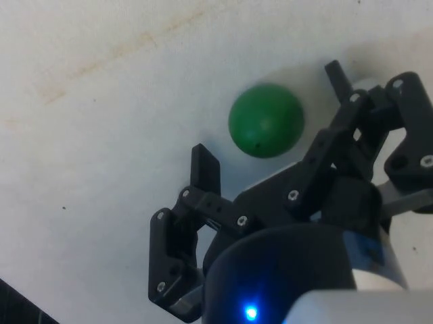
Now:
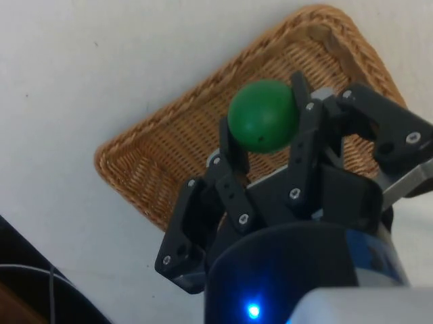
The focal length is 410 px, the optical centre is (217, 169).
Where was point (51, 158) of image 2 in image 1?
out of view
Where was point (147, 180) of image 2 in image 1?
out of view
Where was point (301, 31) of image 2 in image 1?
out of view
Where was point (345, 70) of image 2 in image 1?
out of view
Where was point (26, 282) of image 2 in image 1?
out of view
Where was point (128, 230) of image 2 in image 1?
out of view
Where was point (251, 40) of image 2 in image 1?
out of view
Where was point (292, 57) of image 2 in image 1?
out of view
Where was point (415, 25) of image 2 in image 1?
out of view
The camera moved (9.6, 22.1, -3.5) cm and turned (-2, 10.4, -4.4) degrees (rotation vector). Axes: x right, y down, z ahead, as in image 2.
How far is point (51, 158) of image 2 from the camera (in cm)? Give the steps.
Match in image 1: out of view, so can't triangulate
Depth by eye ≈ 52.6 cm
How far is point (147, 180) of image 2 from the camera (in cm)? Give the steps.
Match in image 1: out of view, so can't triangulate
Depth by eye ≈ 48.4 cm
